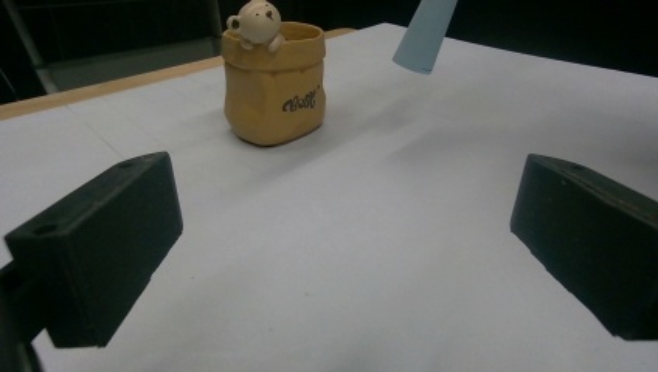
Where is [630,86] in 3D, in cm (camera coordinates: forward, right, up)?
(40.1, 36.1, 12.1)

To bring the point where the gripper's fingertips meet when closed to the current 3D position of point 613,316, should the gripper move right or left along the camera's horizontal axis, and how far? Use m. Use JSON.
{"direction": "right", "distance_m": 0.049}

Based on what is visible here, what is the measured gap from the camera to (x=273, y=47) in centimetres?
22.3

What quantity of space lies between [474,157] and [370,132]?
3.42 inches

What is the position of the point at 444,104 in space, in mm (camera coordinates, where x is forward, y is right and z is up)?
(343, 117, 84)

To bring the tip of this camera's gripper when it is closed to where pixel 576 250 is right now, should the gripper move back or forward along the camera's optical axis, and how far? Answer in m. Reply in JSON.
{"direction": "back", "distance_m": 0.038}

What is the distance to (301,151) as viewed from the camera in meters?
0.26

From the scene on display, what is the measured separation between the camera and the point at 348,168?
0.25m

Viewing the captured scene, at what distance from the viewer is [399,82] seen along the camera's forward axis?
1.279 ft

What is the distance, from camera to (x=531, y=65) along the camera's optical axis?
451 millimetres

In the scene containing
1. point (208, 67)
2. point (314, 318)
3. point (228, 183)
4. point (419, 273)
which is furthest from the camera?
point (208, 67)

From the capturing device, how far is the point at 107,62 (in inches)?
56.39

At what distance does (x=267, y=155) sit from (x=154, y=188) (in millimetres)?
183

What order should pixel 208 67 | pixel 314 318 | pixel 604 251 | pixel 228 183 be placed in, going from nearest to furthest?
pixel 604 251
pixel 314 318
pixel 228 183
pixel 208 67

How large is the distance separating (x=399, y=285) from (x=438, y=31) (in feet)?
0.59

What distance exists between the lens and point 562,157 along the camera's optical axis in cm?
26.8

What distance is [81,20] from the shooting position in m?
1.31

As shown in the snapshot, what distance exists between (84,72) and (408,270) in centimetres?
169.6

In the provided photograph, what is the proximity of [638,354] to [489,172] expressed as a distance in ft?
0.44

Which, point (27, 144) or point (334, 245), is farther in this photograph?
point (27, 144)

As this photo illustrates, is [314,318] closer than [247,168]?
Yes

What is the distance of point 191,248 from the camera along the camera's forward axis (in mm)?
181

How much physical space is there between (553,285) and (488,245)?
3.5 cm

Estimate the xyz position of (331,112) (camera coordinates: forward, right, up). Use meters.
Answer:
(0.323, 0.001, 0.071)

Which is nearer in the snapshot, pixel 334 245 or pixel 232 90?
pixel 334 245

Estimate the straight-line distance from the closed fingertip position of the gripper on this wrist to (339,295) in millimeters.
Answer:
77

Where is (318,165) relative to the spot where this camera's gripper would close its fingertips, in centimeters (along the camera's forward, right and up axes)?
(14.1, -1.3, 1.1)
